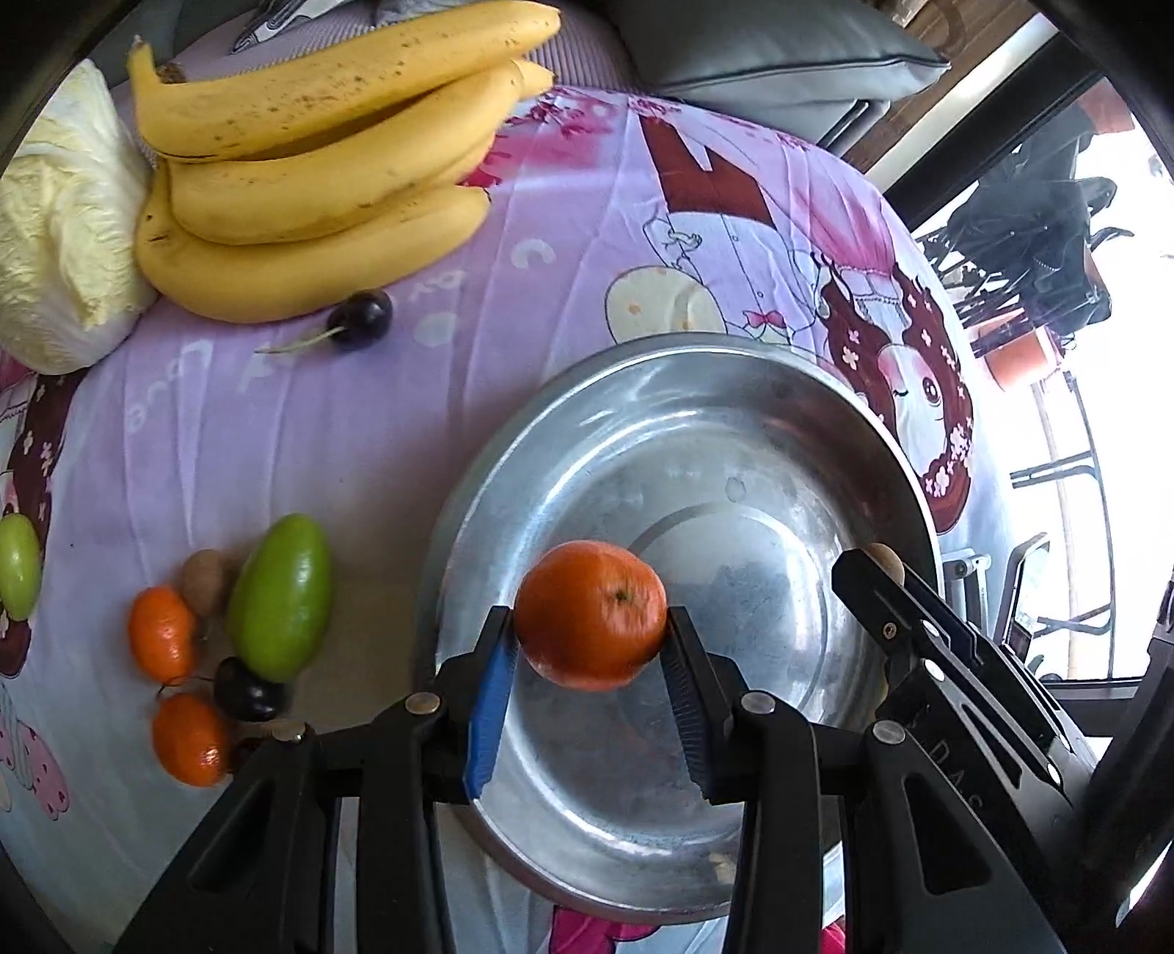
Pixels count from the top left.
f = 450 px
the steel bowl at (x=715, y=455) observed depth ... 18.1 centimeters
the orange at (x=588, y=607) width (real) ... 3.7 centimeters
the green mango at (x=279, y=604) camera distance ... 11.1 centimeters
